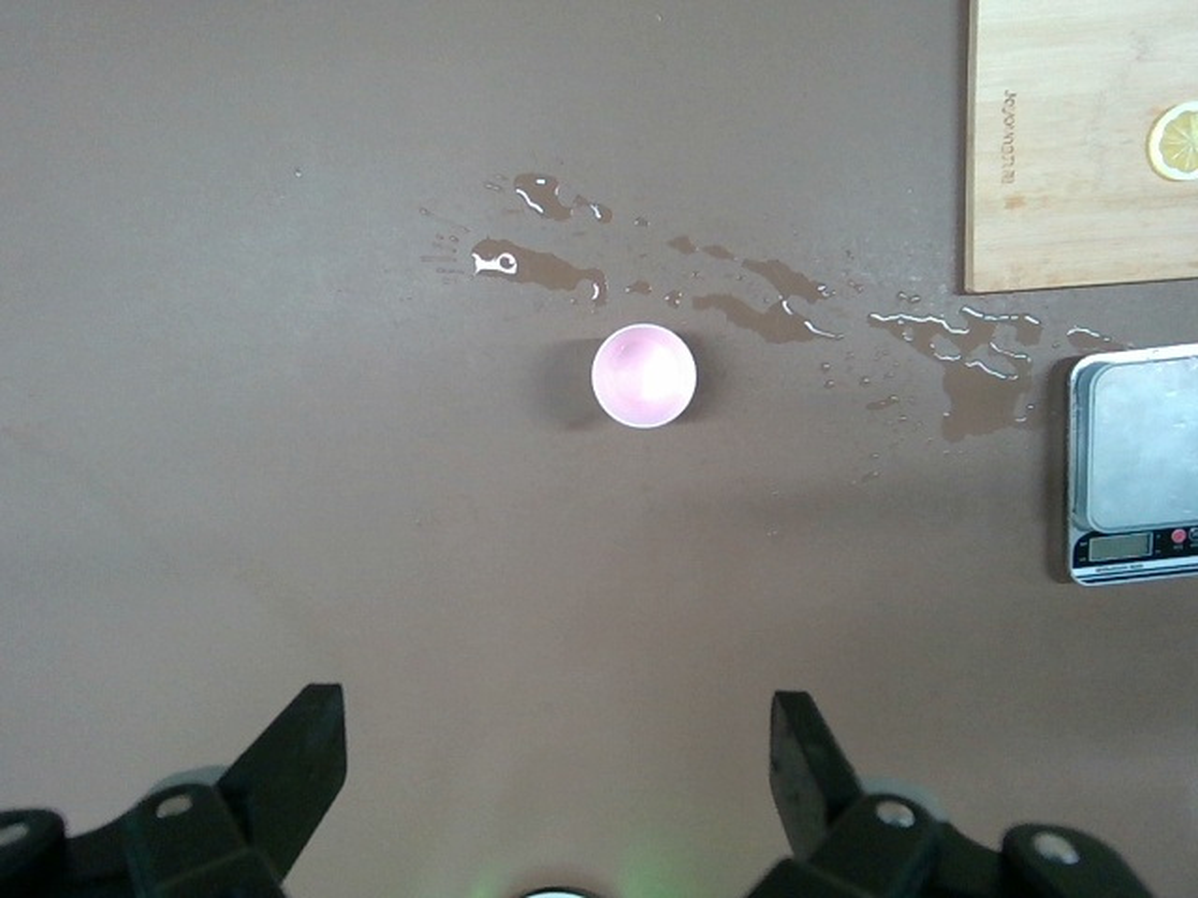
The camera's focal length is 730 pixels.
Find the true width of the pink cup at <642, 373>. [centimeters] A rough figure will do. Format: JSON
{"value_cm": 8}
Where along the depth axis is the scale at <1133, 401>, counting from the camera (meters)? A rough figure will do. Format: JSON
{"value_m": 0.59}
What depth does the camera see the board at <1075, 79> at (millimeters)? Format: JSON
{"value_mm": 563}
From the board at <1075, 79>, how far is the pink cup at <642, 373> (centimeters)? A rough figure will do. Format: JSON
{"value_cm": 41}
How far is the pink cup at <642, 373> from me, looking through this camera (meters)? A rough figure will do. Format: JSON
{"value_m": 0.58}
